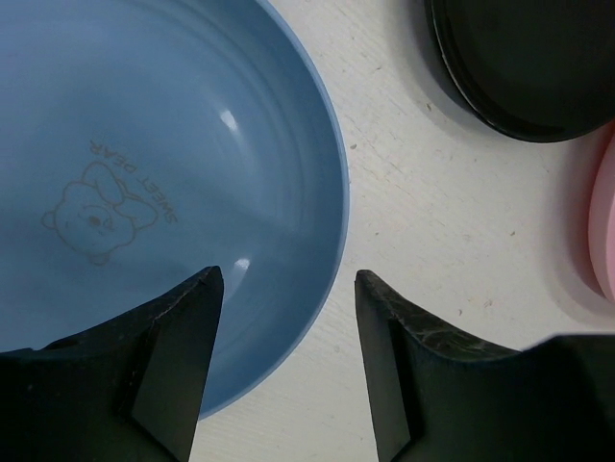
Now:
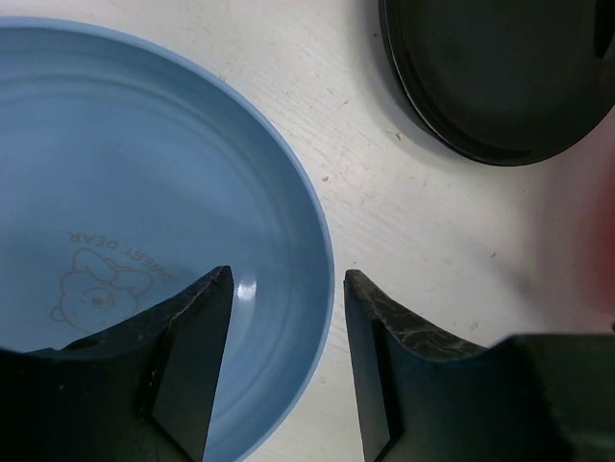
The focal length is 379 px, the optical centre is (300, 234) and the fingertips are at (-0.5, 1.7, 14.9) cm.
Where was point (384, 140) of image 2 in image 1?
[415, 109]
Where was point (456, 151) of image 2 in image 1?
[487, 124]
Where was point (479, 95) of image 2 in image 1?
[514, 67]
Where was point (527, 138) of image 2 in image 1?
[558, 114]
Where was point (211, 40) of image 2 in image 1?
out of view
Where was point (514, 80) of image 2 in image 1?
[551, 53]
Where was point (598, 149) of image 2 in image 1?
out of view
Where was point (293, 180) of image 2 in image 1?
[326, 143]
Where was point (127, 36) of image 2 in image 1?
out of view
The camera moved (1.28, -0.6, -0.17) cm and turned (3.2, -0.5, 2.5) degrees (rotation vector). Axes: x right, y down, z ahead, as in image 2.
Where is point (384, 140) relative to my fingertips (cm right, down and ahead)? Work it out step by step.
In image 1: (415, 109)
Lens distortion: small
With the camera's turn undone = (415, 109) rotated by (-3.2, 0.5, -2.5) degrees = (412, 127)
Parallax in x = 412 - 384 = 28 px
Pixels from centre = 412 - 300 = 112 px
Depth = (focal length * move right - pixels from centre * move ahead) / parallax = (379 * 1.28 - 112 * (-0.17)) / 28 = (485.12 - (-19.04)) / 28 = 504.16 / 28 = 18.0 cm
Right of the camera = (x - centre x) * depth / focal length = (384 - 300) * 18.0 / 379 = 4.0 cm
Down from the camera = (y - centre y) * depth / focal length = (140 - 234) * 18.0 / 379 = -4.5 cm
Offset = (right, down, depth) - fingertips = (4.0, -4.5, 18.0) - (-0.5, 1.7, 14.9) = (4.5, -6.2, 3.1) cm
Between the fingers? no
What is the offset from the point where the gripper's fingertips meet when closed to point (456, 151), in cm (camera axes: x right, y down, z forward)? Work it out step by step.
In image 1: (487, 124)
Lens distortion: small
With the camera's turn undone = (487, 124) rotated by (-3.2, 0.5, -2.5) degrees = (484, 138)
Parallax in x = 484 - 456 = 28 px
Pixels from centre = 484 - 300 = 184 px
Depth = (focal length * move right - pixels from centre * move ahead) / parallax = (379 * 1.28 - 184 * (-0.17)) / 28 = (485.12 - (-31.28)) / 28 = 516.4 / 28 = 18.4 cm
Right of the camera = (x - centre x) * depth / focal length = (456 - 300) * 18.4 / 379 = 7.6 cm
Down from the camera = (y - centre y) * depth / focal length = (151 - 234) * 18.4 / 379 = -4.0 cm
Offset = (right, down, depth) - fingertips = (7.6, -4.0, 18.4) - (-0.5, 1.7, 14.9) = (8.1, -5.7, 3.5) cm
Between the fingers? no
